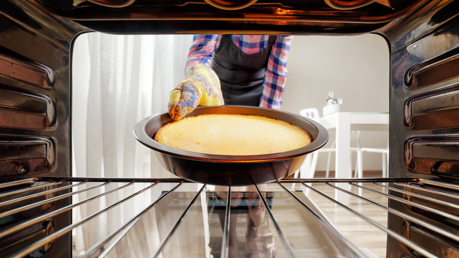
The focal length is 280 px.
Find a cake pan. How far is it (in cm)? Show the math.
Location: (225, 162)
Edge pixels: (139, 141), (326, 142)
Span in pixels = √((326 - 139)² + (142 - 141)²) = 187 px
Actual span ≈ 24.1 cm
Distance = focal length × actual span / span in pixels = 280 × 24.1 / 187 = 36.1 cm
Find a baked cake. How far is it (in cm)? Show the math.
Location: (232, 135)
Edge pixels: (156, 132), (309, 136)
Span in pixels = √((309 - 156)² + (136 - 132)²) = 153 px
Actual span ≈ 25.1 cm
Distance = focal length × actual span / span in pixels = 280 × 25.1 / 153 = 45.9 cm
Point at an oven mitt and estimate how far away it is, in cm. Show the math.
Location: (195, 92)
Edge pixels: (169, 112), (216, 76)
Span in pixels = √((216 - 169)² + (112 - 76)²) = 59 px
Actual span ≈ 11.2 cm
Distance = focal length × actual span / span in pixels = 280 × 11.2 / 59 = 53.2 cm
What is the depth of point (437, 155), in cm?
41.7
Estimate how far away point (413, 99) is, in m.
0.441
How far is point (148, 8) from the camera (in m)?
0.360
